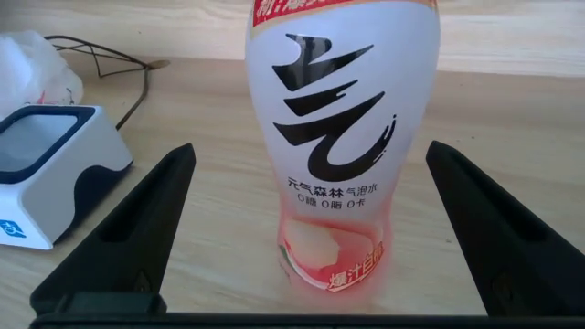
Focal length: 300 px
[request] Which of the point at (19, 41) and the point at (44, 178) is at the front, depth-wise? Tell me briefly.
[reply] The point at (44, 178), I think.
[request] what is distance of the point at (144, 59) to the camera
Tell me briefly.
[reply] It's 21.0 in away.
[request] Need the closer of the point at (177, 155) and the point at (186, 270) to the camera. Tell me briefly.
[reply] The nearer one is the point at (177, 155).
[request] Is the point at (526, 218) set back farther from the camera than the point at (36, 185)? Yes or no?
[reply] no
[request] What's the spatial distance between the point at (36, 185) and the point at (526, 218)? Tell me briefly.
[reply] Looks like 10.1 in.
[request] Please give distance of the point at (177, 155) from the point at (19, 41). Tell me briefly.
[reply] Approximately 16.4 in.
